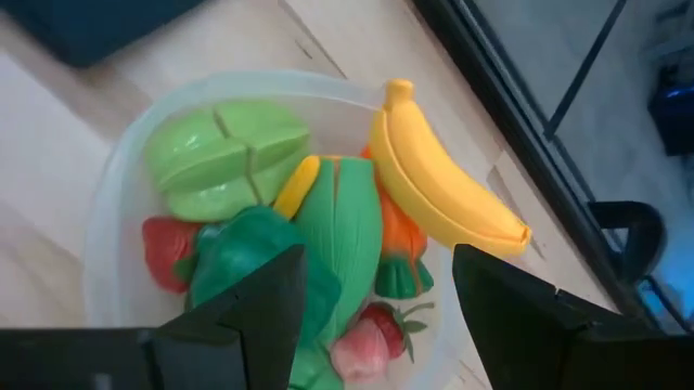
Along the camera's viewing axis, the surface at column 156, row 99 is 0.174 meters out.
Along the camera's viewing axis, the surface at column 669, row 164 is 2.617 meters out.
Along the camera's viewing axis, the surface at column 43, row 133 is 0.150 meters out.
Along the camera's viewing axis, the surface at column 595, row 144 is 2.091 meters out.
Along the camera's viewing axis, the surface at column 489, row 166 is 0.296 meters out.
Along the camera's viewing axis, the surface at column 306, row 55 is 0.218 meters out.
